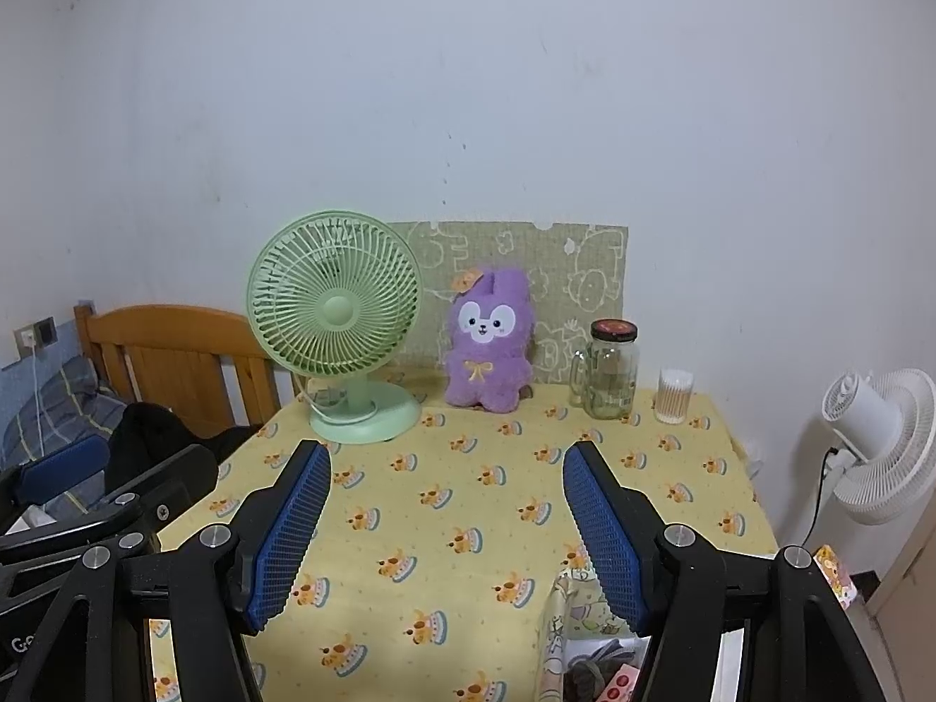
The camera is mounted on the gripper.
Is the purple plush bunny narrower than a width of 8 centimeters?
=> No
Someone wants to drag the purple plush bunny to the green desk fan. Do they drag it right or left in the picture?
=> left
